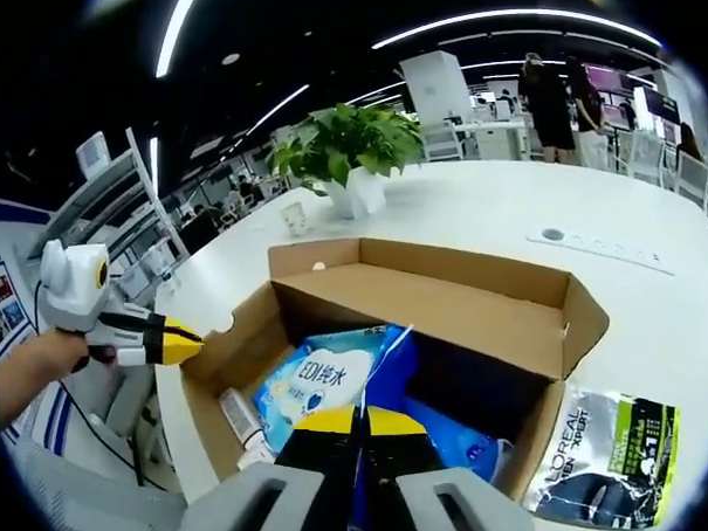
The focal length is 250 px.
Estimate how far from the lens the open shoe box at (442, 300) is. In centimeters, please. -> Roughly 21.1 cm.
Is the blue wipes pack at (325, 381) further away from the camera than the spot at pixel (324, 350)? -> no
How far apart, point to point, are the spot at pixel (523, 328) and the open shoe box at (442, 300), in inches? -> My estimate is 3.1 in.
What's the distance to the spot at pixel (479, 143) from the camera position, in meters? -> About 2.422 m.
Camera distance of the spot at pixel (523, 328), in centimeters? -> 14.4 cm or so.
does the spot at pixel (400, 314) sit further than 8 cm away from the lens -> yes
